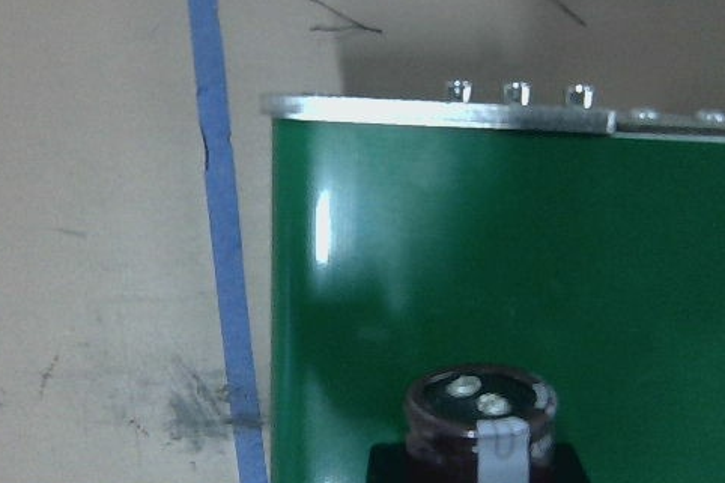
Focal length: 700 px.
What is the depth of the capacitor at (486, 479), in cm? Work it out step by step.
Real size ≈ 2.9 cm
Edges: (408, 479), (551, 479)
Apparent size = 551 − 408 = 143 px
Distance = focal length × real size / apparent size = 700 × 2.9 / 143 = 14.2 cm
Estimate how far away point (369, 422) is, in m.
0.18
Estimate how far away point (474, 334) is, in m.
0.17
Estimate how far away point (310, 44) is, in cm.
22.6
